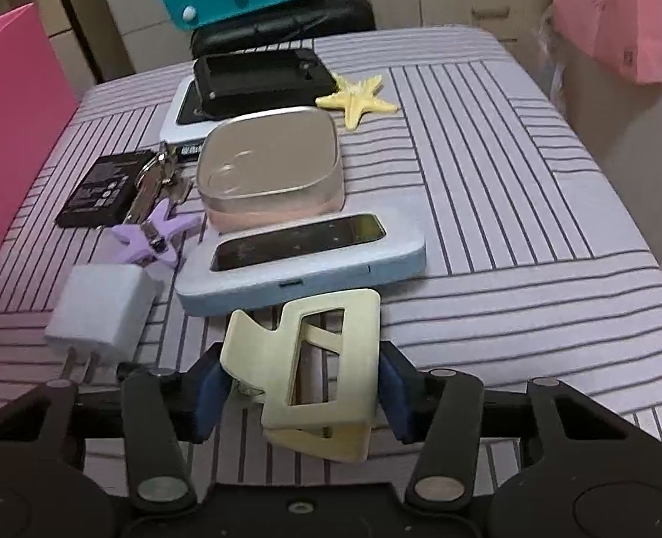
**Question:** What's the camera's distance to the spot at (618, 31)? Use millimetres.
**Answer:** Looks like 590 mm.

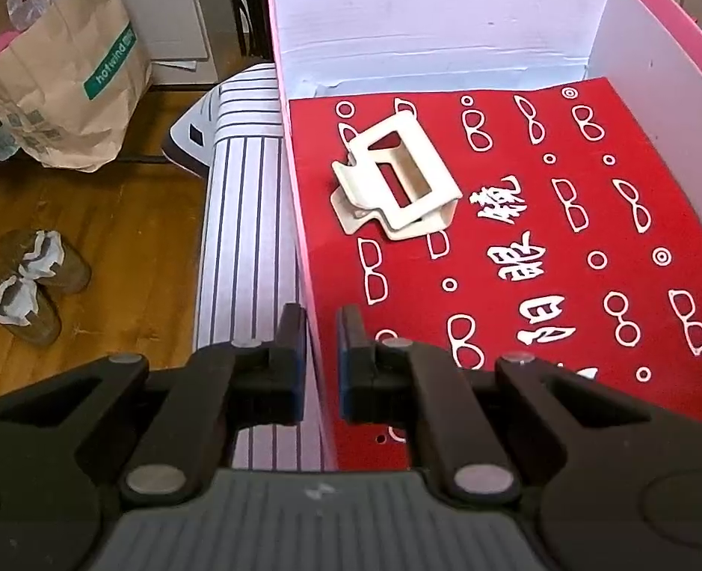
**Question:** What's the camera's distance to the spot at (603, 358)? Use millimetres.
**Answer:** Looks like 228 mm.

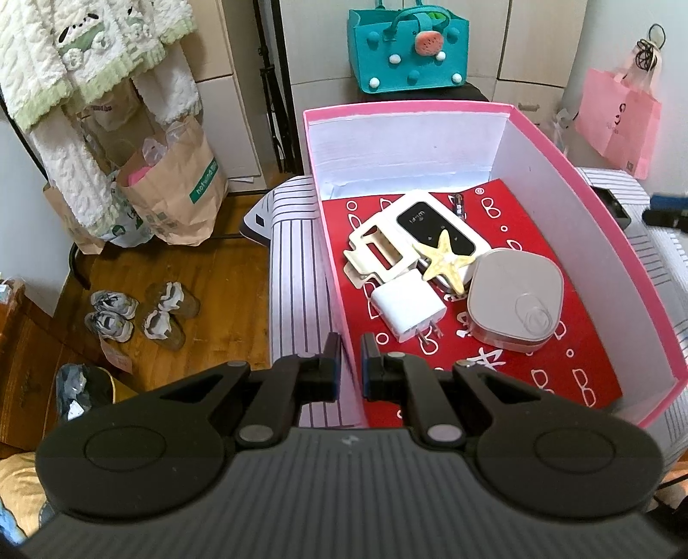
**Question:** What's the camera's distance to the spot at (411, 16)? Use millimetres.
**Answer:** Looks like 588 mm.

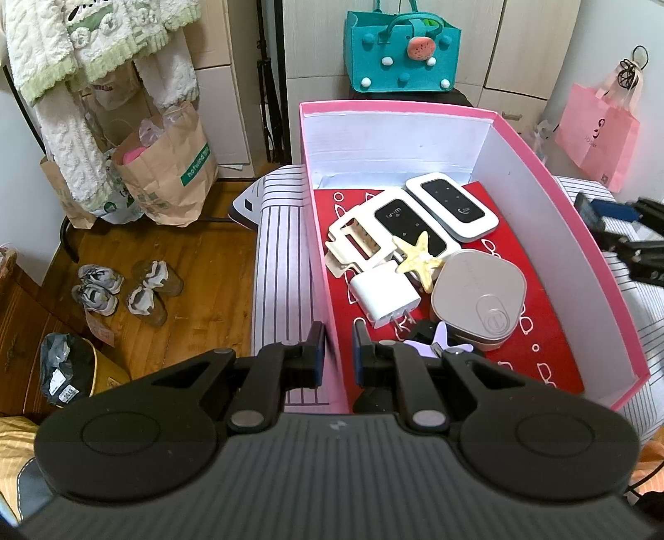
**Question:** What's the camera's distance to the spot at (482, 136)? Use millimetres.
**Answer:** Looks like 292 mm.

